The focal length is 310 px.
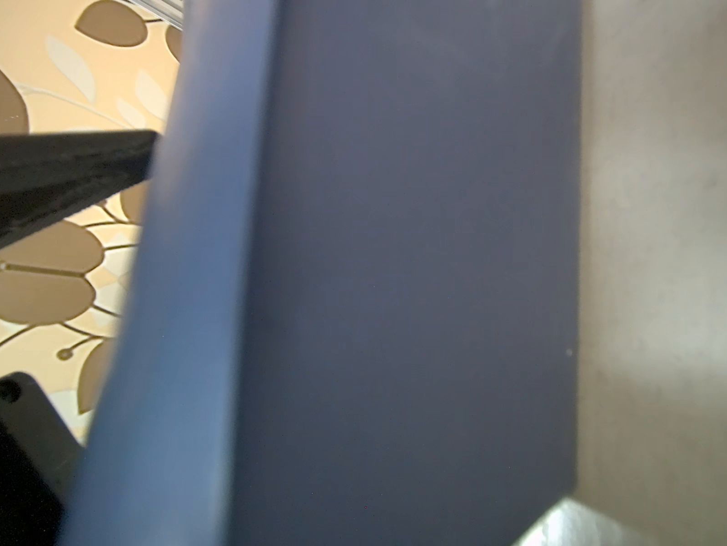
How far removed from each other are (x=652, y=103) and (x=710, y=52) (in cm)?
1.1

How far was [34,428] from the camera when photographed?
0.113 metres

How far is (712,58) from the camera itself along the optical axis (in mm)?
53

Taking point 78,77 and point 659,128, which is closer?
point 659,128

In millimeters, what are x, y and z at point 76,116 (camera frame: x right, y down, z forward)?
(-460, -238, 535)

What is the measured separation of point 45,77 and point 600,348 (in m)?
0.765

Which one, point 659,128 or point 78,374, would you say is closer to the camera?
point 659,128

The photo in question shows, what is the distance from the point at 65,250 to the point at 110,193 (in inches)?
22.09

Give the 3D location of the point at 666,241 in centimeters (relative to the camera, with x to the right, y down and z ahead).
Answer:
(6.1, -0.6, 5.6)

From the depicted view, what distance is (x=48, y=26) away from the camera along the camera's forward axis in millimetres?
518

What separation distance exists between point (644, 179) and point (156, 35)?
79.8 cm

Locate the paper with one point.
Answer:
(573, 528)

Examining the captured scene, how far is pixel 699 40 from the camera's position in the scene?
0.055 metres

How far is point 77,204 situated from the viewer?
0.114m

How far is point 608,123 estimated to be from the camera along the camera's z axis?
0.066m

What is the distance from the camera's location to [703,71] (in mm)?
54

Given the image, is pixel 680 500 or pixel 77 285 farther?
pixel 77 285

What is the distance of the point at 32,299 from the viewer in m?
0.510
